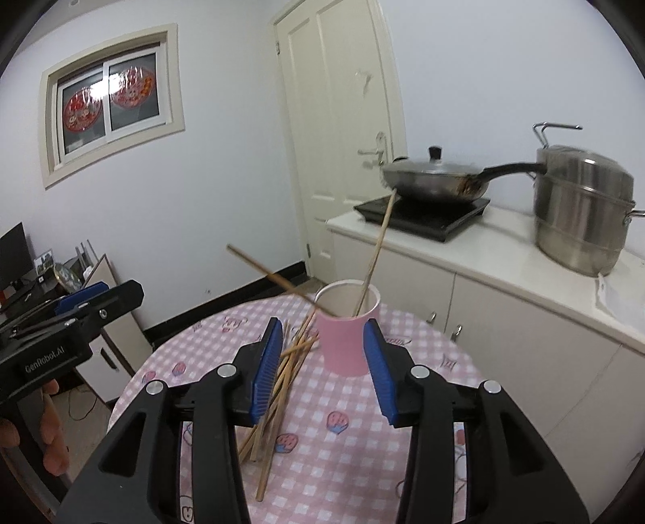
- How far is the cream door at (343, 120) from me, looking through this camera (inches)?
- Approx. 44.1 in.
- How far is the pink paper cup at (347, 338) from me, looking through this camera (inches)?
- Approx. 10.9 in.
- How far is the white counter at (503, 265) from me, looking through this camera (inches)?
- Approx. 14.8 in.
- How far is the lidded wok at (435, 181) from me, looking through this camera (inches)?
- Approx. 19.8 in.
